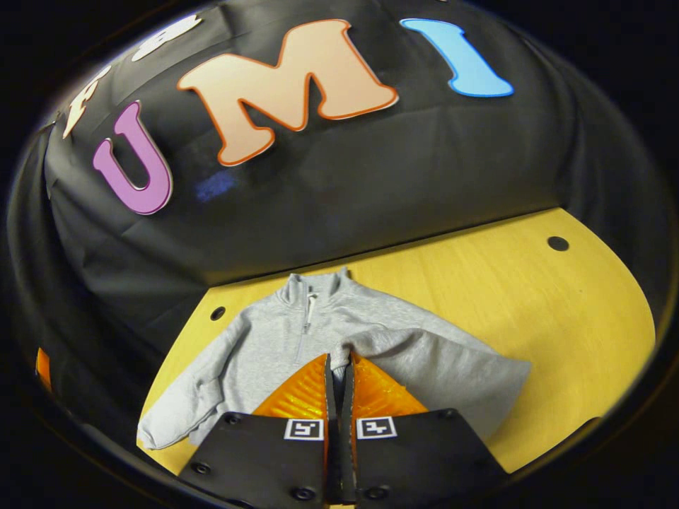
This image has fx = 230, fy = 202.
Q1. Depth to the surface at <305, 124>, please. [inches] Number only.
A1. 14.4

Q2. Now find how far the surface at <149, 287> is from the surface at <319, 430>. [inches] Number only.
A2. 30.1

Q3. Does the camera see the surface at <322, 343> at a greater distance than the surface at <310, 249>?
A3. no

